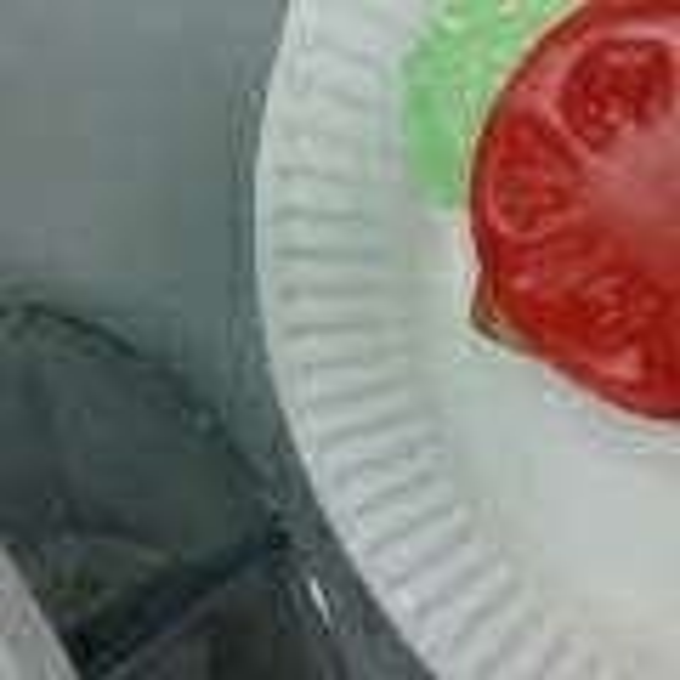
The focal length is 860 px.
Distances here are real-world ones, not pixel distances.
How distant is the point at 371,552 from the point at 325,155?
9.0 centimetres

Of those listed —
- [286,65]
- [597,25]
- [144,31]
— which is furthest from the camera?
[144,31]

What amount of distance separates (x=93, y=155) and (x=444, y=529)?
0.15 meters

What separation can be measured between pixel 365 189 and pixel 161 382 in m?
0.10

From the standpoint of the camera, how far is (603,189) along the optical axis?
0.454ft

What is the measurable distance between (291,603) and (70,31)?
17.3 centimetres

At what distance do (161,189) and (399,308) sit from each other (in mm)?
89

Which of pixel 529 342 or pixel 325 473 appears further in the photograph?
pixel 325 473

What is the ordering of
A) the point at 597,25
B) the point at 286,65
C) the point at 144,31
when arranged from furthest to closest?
1. the point at 144,31
2. the point at 286,65
3. the point at 597,25

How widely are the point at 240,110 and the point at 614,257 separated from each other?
118mm

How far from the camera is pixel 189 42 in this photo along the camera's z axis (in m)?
0.22

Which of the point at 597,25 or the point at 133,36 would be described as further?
the point at 133,36

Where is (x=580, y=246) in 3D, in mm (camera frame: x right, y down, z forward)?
(35, -20, 142)

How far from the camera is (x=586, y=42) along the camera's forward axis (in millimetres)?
134

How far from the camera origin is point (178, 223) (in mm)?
241

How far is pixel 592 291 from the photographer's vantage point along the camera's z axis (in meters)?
0.14

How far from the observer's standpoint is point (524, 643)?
7.43 inches

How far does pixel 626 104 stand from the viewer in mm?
133

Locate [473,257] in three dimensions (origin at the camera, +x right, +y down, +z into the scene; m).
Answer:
(0.023, -0.024, 0.186)

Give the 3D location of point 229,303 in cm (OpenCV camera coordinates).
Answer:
(-3.9, -1.8, 23.9)

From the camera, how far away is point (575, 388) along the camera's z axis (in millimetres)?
181

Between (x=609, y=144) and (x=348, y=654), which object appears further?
(x=348, y=654)

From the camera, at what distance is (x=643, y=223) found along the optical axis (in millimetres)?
136
